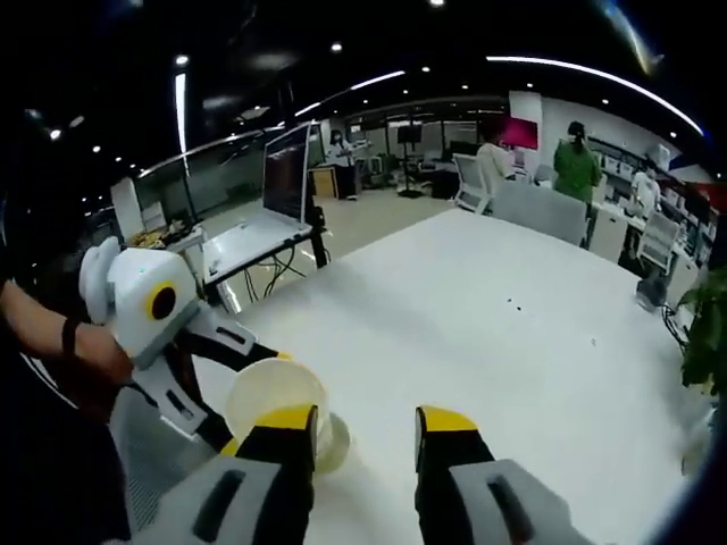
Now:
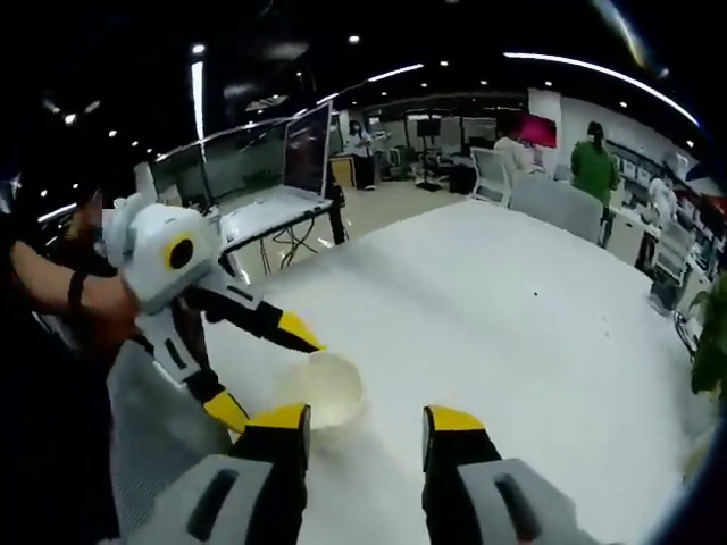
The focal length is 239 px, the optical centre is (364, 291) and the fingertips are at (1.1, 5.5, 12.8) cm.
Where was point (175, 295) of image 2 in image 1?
[165, 344]
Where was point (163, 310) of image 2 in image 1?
[155, 361]
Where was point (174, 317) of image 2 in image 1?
[169, 364]
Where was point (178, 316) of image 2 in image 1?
[173, 359]
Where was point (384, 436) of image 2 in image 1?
[373, 466]
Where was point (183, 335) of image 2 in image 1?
[180, 380]
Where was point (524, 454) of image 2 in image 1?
[516, 455]
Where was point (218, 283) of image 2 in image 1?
[207, 326]
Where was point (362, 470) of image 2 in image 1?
[353, 495]
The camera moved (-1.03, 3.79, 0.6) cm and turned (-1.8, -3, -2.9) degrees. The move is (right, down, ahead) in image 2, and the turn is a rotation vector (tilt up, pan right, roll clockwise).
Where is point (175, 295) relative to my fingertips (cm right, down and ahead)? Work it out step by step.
In image 1: (165, 344)
Lens distortion: too large to triangulate
Estimated depth ~ 14.7 cm
Right of the camera ~ -15.1 cm
Down from the camera ~ 0.3 cm
From the fingertips = (right, down, depth) - fingertips = (-15.1, 0.3, 14.7) - (1.1, 5.5, 12.8) = (-16.2, -5.2, 1.9) cm
Between the fingers? no
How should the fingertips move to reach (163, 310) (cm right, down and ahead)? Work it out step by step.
In image 1: (155, 361)
Lens distortion: too large to triangulate
Estimated depth ~ 13.5 cm
Right of the camera ~ -15.5 cm
Down from the camera ~ 1.5 cm
From the fingertips = (right, down, depth) - fingertips = (-15.5, 1.5, 13.5) - (1.1, 5.5, 12.8) = (-16.6, -4.0, 0.7) cm
Between the fingers? no
